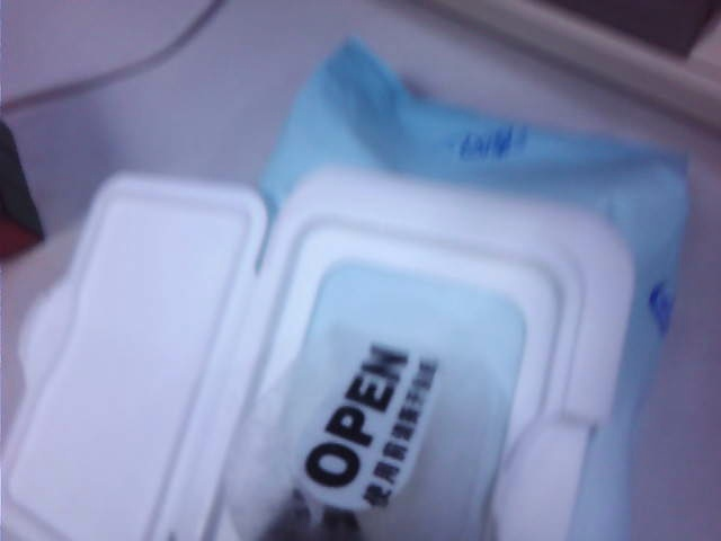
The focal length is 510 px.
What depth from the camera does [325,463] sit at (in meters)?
0.093

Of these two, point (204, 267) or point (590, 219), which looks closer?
point (590, 219)

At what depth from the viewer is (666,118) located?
0.609 ft

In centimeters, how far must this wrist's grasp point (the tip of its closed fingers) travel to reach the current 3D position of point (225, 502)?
2.9

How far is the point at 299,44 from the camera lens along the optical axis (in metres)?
0.211

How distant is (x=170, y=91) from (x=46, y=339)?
11.2cm

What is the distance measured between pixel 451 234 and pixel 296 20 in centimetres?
14.8

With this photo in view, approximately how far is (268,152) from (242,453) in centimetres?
12.2

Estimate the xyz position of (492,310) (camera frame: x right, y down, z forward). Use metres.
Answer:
(0.027, 0.009, 0.109)

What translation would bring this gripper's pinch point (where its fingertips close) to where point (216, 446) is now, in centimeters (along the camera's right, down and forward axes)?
(-2.4, 0.2, 1.7)

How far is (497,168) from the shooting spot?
0.480ft

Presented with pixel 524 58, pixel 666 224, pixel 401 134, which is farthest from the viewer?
pixel 524 58

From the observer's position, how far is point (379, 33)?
0.687 feet

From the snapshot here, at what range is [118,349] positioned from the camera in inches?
5.24

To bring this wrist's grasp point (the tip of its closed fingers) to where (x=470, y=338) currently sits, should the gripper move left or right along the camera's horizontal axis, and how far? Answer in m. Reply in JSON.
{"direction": "right", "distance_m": 0.031}

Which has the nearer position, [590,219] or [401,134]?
[590,219]

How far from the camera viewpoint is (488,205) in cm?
11.3

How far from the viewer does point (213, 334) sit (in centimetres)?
12.1

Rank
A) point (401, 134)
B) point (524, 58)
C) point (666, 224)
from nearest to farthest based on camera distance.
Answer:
point (666, 224) → point (401, 134) → point (524, 58)

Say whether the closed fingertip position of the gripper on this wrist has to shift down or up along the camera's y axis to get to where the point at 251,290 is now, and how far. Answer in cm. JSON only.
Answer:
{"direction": "up", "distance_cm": 3.2}

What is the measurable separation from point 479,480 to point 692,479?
0.089 meters

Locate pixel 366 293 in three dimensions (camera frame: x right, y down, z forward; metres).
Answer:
(0.000, 0.006, 0.117)

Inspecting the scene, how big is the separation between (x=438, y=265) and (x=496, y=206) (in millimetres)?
18

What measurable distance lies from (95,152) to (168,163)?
0.102ft

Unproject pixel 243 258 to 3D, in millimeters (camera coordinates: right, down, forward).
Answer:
(-30, -2, 123)

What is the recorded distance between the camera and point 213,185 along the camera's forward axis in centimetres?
13.4

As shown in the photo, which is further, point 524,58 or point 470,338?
point 524,58
